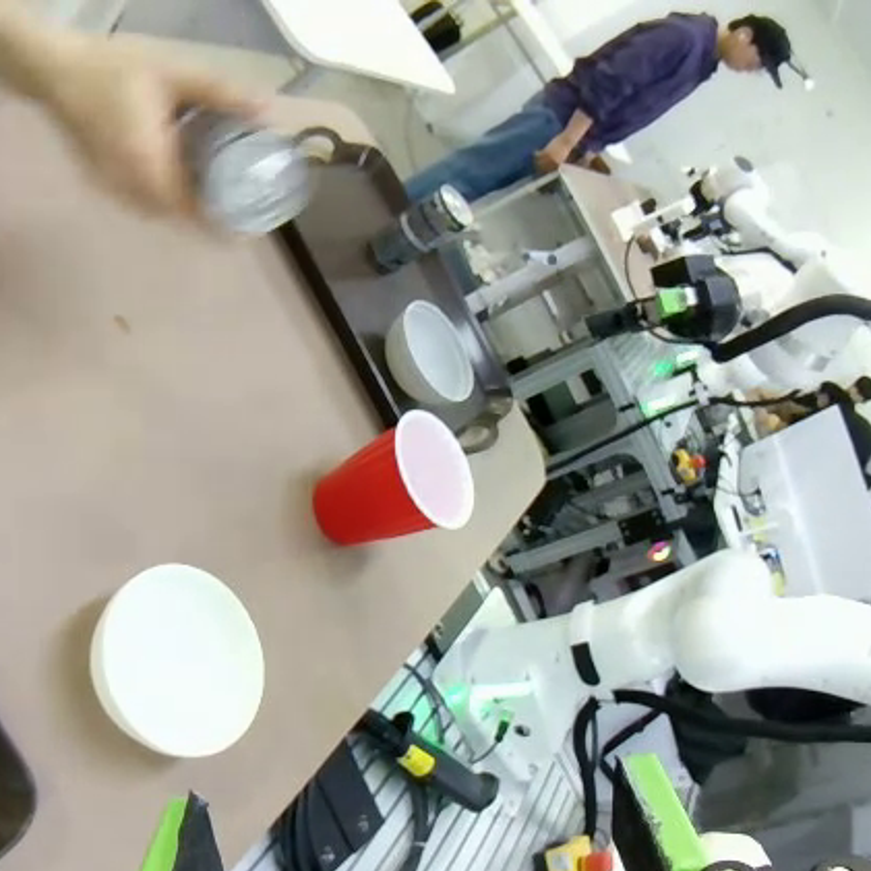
- grip width for the red cup: 7.7 centimetres.
- closest to lens, the red cup or the bowl @ <427, 356>: The red cup.
- 3D dist the red cup @ <408, 485> to the bowl @ <427, 356>: 24.3 centimetres.
